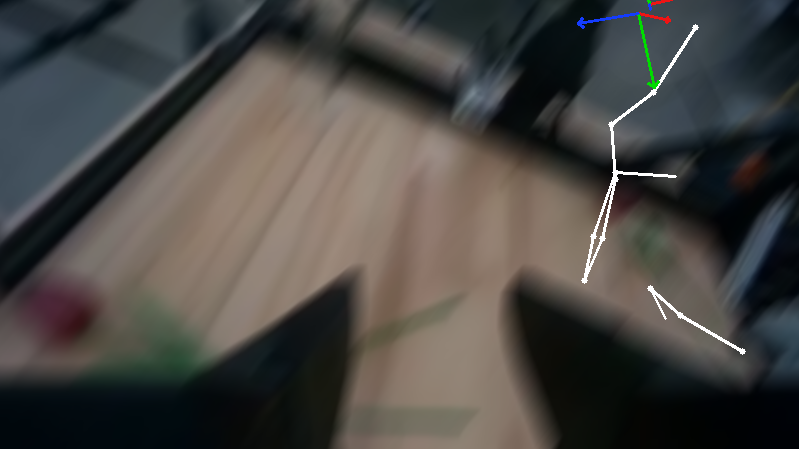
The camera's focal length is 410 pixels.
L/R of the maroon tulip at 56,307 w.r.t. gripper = left
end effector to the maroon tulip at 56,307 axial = 5.0 inches
